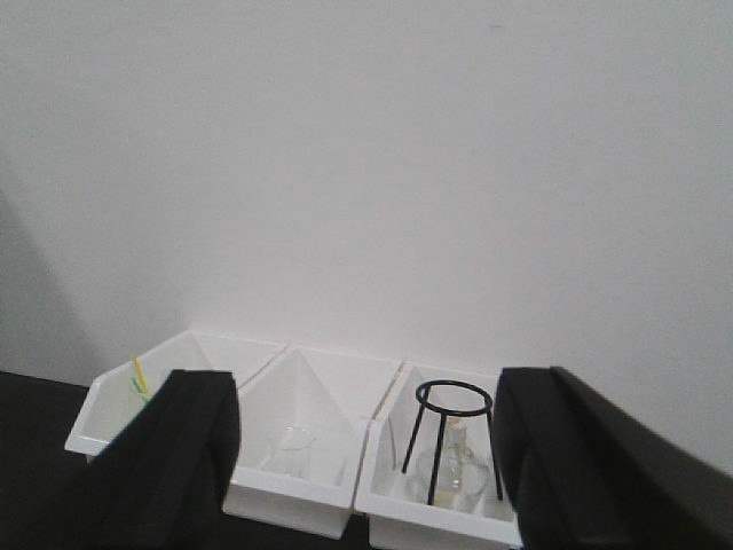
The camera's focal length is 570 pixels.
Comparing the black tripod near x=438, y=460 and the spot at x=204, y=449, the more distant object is the black tripod near x=438, y=460.
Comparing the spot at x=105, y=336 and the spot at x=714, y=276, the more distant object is the spot at x=105, y=336.
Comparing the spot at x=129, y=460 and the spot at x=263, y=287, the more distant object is the spot at x=263, y=287.
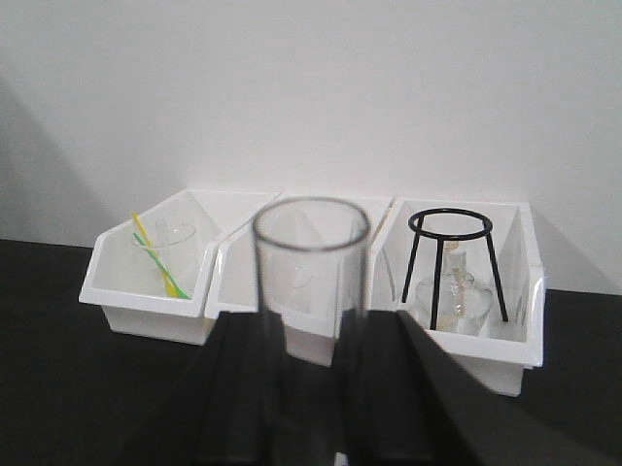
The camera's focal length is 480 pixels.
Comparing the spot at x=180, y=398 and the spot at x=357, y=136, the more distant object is the spot at x=357, y=136.
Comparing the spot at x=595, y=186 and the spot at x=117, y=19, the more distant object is the spot at x=117, y=19.
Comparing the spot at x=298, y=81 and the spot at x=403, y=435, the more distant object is the spot at x=298, y=81.
